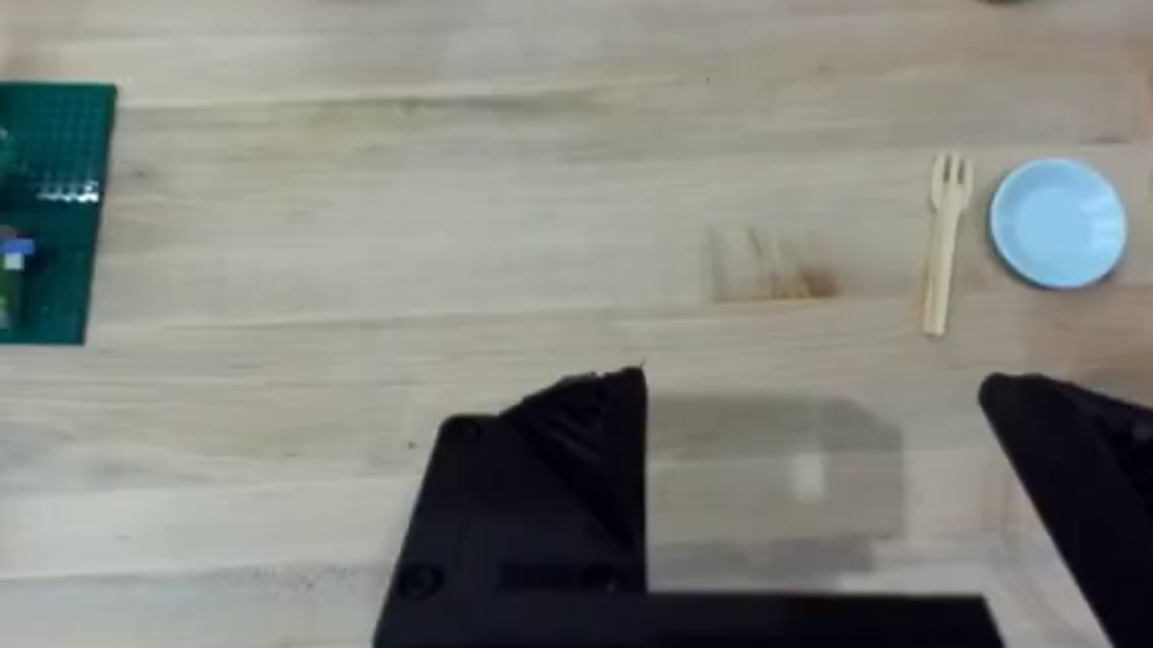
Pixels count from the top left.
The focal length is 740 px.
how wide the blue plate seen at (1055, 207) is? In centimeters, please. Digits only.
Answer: 8.1
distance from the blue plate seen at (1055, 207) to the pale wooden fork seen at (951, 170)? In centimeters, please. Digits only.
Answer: 6.4
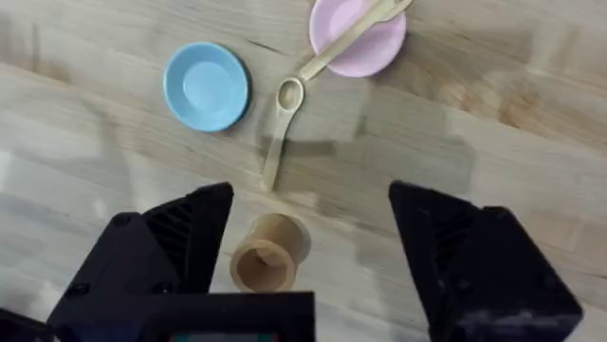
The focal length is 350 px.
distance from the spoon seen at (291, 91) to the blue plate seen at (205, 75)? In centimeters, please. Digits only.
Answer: 8.0
